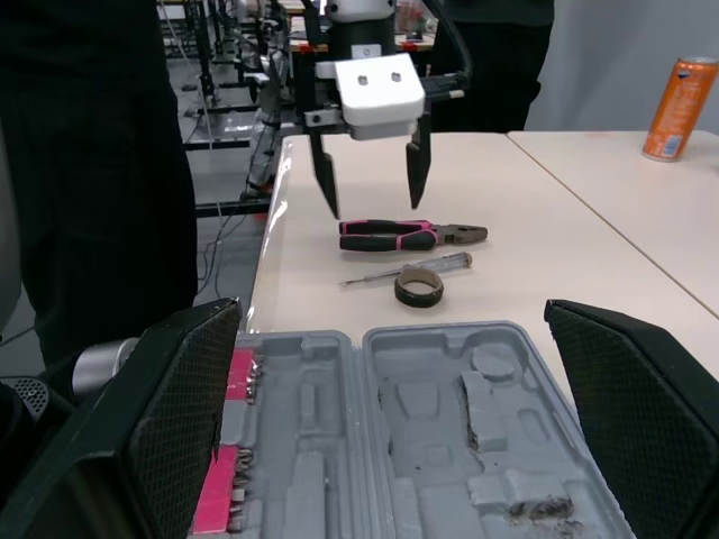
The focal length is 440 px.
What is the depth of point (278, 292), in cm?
39.1
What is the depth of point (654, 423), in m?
0.066
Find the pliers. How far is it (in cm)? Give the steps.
Position in the image: (373, 236)
Edge pixels: (340, 235), (487, 235)
Span in pixels = 487 - 340 = 147 px
Physical span: about 14.8 cm
Depth = focal length * physical span / span in pixels = 440 * 14.8 / 147 = 44.3 cm
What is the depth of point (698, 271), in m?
0.414
